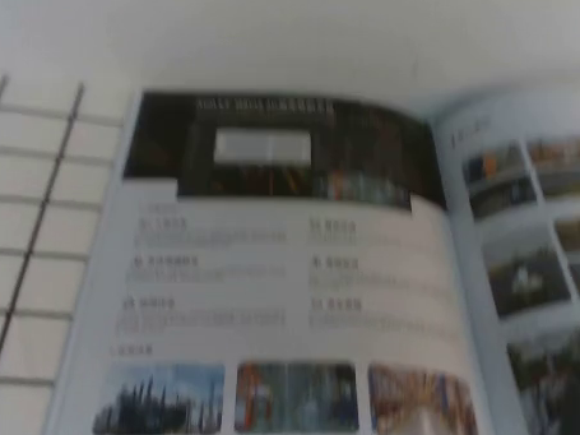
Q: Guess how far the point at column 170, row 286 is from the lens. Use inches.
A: 16.2 in.
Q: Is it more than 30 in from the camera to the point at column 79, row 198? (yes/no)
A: No.
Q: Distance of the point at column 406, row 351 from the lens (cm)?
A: 38.8 cm.
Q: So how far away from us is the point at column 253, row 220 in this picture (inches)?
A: 17.5 in.
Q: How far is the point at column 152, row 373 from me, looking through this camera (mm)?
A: 375 mm.
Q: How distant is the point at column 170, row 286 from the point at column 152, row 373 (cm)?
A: 5.3 cm.
